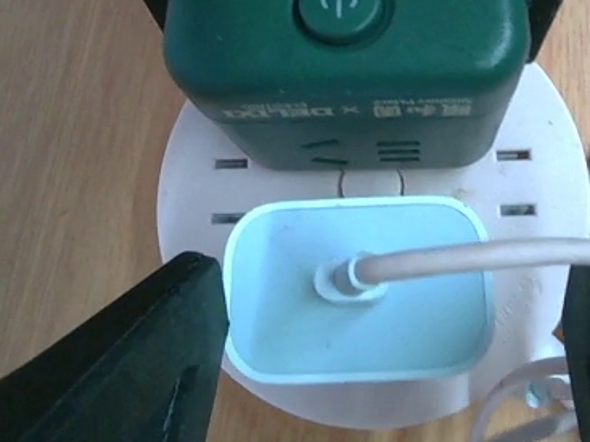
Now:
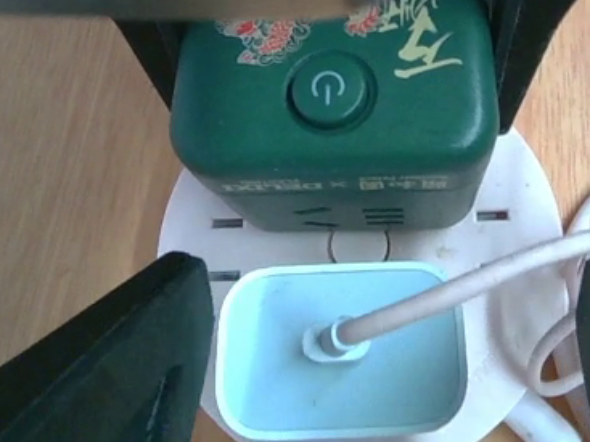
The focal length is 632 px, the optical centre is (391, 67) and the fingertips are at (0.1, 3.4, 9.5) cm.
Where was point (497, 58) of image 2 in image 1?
out of view
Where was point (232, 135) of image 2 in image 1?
[232, 52]
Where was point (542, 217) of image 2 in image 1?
[567, 155]
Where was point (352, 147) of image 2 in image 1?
[367, 65]
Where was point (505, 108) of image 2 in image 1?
[535, 27]
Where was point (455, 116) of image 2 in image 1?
[481, 31]
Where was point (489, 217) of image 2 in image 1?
[510, 157]
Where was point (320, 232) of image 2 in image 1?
[330, 170]
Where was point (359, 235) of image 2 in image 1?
[371, 173]
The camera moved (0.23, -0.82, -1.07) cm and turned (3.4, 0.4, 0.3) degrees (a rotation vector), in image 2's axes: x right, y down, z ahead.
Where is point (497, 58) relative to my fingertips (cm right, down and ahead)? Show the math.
Match in image 1: out of view, so can't triangulate
Depth by eye ≈ 11.7 cm
Right of the camera = (x - centre x) × depth / focal length = (497 - 391) × 11.7 / 632 = 2.0 cm
Down from the camera = (y - centre y) × depth / focal length = (58 - 67) × 11.7 / 632 = -0.2 cm
From the fingertips = (right, down, depth) - fingertips = (2.0, -0.2, 11.7) - (0.1, 3.4, 9.5) = (1.9, -3.6, 2.2) cm
Between the fingers? no
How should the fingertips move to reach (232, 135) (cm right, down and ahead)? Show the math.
Match in image 1: (232, 52)
Lens distortion: small
Without the rotation = (232, 52) rotated by (-3.4, -0.4, -0.3) degrees = (227, 90)
Parallax in y = 90 - 135 = -45 px
Pixels from centre = 90 - 67 = 23 px
Depth = (focal length × move down - pixels from centre × move ahead) / parallax = (632 × (-0.82) - 23 × (-1.07)) / (-45) = (-518.24 - (-24.61)) / (-45) = -493.63 / (-45) = 11.0 cm
Right of the camera = (x - centre x) × depth / focal length = (232 - 391) × 11.0 / 632 = -2.8 cm
Down from the camera = (y - centre y) × depth / focal length = (135 - 67) × 11.0 / 632 = 1.2 cm
From the fingertips = (right, down, depth) - fingertips = (-2.8, 1.2, 11.0) - (0.1, 3.4, 9.5) = (-2.9, -2.2, 1.5) cm
Between the fingers? no
